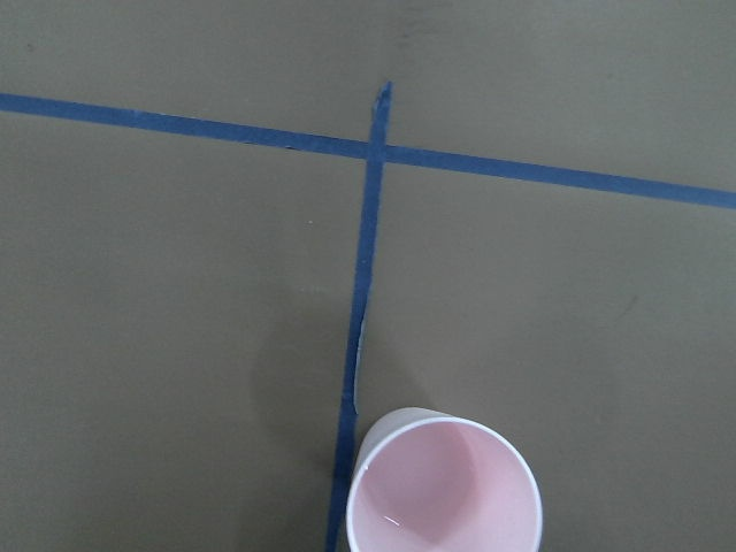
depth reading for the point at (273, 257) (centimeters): 26.3
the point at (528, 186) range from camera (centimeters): 27.1
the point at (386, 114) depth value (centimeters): 26.9
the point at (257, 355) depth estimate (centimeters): 26.0
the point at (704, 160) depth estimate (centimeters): 27.6
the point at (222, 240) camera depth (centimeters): 26.2
